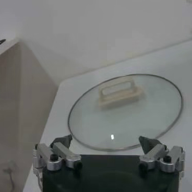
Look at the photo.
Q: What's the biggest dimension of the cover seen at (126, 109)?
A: 11 in
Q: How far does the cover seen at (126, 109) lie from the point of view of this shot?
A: 16 in
